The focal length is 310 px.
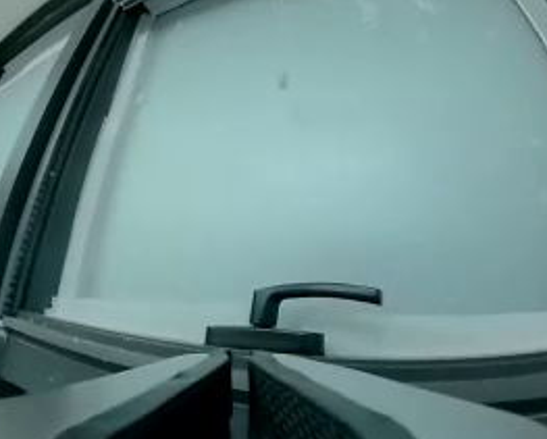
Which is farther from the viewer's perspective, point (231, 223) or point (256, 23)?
point (256, 23)

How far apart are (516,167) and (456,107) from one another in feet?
0.328

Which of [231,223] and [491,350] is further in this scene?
[231,223]

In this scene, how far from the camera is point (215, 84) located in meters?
0.503

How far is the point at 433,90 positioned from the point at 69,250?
1.982ft

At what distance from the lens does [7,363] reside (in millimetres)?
347

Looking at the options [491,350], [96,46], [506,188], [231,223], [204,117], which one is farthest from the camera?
[96,46]

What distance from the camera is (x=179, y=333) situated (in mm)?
356

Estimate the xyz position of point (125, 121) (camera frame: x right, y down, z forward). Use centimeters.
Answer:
(-29.0, -19.2, 55.9)

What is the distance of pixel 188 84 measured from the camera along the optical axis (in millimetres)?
532

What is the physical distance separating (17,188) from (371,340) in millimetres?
566

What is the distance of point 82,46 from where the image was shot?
21.66 inches

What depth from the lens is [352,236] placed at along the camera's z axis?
1.103 feet

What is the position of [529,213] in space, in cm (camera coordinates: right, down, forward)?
(26.0, -0.2, 27.7)

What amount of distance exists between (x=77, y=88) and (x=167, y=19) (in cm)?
30.7

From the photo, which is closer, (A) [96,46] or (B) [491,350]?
(B) [491,350]

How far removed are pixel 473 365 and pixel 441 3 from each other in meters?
0.491

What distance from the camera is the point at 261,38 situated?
1.665ft

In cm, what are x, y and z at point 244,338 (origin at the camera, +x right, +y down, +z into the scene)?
(-2.6, 11.2, 28.7)

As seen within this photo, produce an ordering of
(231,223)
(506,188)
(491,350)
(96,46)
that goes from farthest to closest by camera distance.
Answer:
(96,46) → (231,223) → (506,188) → (491,350)

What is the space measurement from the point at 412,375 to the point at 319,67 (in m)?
0.406

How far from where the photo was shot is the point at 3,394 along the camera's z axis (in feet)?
1.193

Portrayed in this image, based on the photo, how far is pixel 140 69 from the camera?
613 mm
